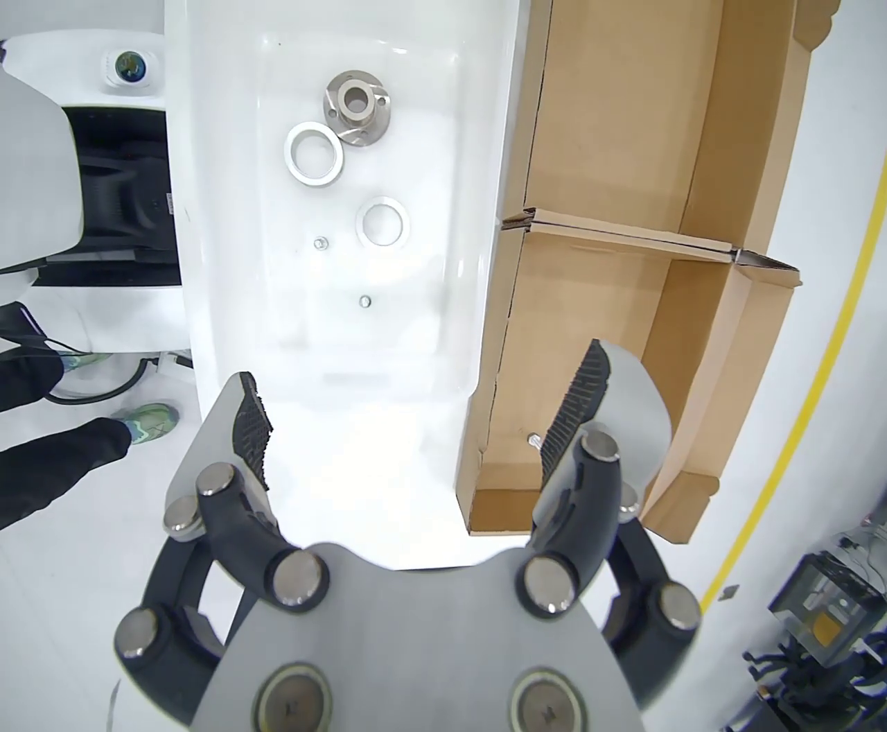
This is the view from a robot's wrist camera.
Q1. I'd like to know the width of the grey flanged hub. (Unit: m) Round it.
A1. 0.05 m wide.

